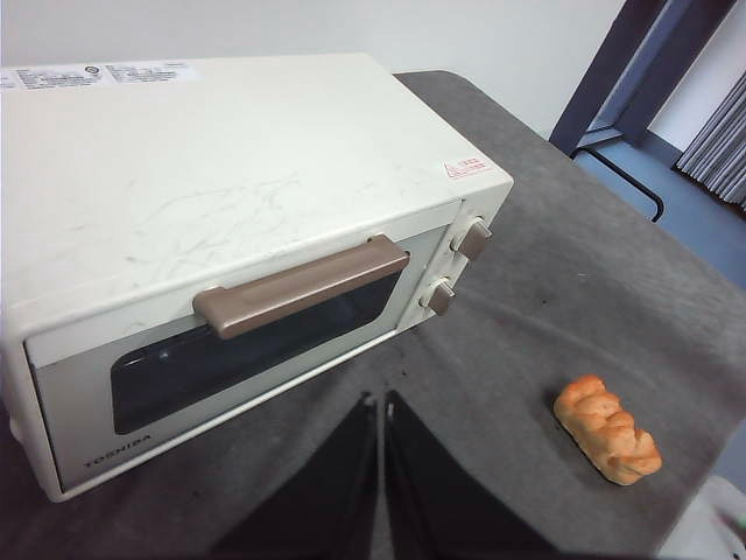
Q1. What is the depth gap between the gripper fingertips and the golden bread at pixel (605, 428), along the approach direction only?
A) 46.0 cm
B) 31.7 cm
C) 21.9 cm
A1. B

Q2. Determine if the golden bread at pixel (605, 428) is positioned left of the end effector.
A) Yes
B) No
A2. B

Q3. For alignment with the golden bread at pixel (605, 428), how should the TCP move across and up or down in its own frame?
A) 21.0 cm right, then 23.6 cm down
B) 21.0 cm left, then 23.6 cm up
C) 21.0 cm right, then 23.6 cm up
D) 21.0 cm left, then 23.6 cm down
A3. A

